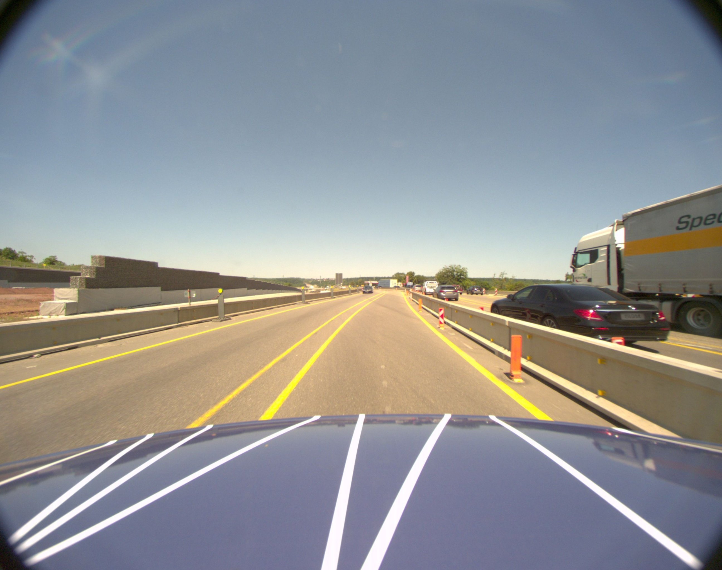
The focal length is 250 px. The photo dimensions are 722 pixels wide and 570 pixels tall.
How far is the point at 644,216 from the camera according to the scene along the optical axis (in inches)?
333

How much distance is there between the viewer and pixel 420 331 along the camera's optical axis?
28.8ft

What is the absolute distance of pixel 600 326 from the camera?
16.9ft

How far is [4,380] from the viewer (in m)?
4.72

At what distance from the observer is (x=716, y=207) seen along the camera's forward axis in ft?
21.6

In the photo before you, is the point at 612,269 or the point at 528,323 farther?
the point at 612,269

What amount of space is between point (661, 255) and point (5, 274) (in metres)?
90.8

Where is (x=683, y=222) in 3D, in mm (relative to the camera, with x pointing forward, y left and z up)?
(7301, -9254, 1874)

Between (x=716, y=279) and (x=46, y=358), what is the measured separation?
16.6 m

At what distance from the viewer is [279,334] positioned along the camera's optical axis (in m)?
8.68

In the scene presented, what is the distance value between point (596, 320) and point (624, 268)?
6.40 m

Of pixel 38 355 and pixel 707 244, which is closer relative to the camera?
pixel 38 355

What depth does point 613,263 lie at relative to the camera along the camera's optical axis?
9.72 meters

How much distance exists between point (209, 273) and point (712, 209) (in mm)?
53641

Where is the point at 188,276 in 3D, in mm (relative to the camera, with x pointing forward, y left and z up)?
(38479, 26359, 1749)

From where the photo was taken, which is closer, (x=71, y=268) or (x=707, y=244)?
(x=707, y=244)

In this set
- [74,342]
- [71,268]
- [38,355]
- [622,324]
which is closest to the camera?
[622,324]

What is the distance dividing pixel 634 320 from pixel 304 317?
38.5 ft

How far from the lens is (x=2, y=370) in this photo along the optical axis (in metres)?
5.27

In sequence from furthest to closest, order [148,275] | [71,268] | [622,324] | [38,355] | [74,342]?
[71,268]
[148,275]
[74,342]
[38,355]
[622,324]

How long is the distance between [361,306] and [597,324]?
48.6ft

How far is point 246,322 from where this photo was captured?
11.9 meters

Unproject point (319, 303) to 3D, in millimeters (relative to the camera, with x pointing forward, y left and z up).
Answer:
(23038, 3948, -1413)
